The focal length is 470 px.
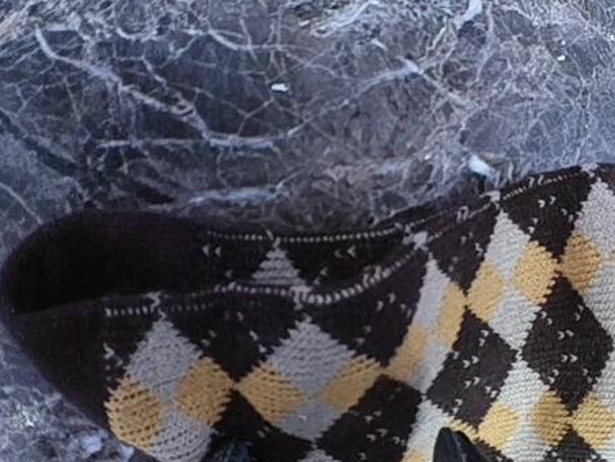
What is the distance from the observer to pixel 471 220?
0.10 m

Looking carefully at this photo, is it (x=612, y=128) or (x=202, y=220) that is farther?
(x=612, y=128)

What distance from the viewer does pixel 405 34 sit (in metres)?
0.10

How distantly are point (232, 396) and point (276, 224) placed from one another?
0.04 m

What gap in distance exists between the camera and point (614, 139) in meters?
0.13

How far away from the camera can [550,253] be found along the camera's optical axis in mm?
102

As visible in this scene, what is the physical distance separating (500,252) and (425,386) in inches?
1.42

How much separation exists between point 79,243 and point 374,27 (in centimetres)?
7.4

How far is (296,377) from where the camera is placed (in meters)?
0.09

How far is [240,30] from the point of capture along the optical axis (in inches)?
3.38

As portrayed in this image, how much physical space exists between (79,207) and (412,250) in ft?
0.21

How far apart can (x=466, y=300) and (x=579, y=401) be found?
0.04 m

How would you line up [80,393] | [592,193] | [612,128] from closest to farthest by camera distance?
1. [80,393]
2. [592,193]
3. [612,128]

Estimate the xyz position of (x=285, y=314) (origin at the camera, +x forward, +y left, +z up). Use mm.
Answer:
(79, 4, -14)

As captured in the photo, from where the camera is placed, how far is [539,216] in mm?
102

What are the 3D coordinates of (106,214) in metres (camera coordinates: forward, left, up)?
(0.077, 0.035, 0.003)

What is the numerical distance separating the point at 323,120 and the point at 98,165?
0.151 feet

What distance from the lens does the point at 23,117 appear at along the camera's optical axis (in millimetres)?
75

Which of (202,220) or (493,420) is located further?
(493,420)

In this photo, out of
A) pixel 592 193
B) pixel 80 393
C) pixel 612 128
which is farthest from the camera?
pixel 612 128

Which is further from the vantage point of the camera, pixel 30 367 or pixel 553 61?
pixel 553 61

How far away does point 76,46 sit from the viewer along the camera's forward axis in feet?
0.25

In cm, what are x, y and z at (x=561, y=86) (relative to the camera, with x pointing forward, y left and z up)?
(11.7, -7.4, 4.2)
